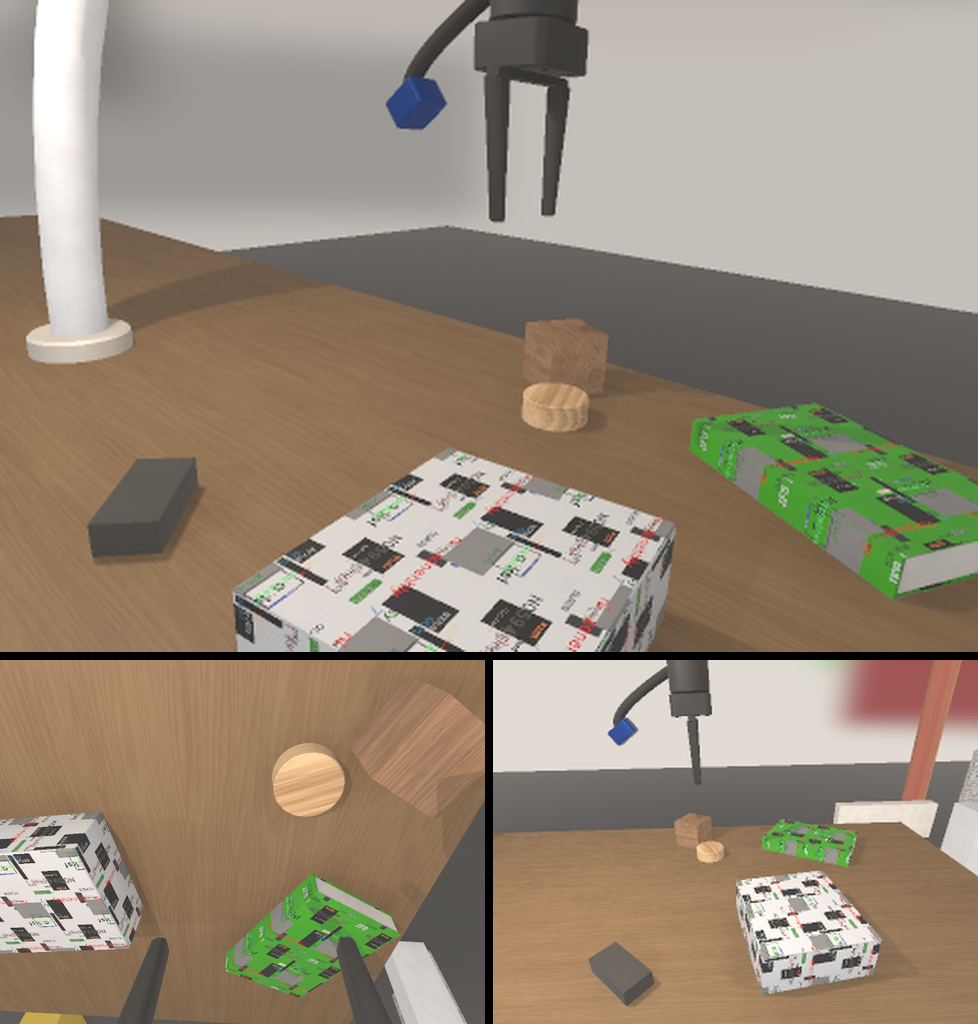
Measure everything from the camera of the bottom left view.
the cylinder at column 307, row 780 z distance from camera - 9.0 inches
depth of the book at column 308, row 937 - 13.3 inches
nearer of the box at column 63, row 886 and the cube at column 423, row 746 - the cube
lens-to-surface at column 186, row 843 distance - 11.6 inches
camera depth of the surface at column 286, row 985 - 15.8 inches
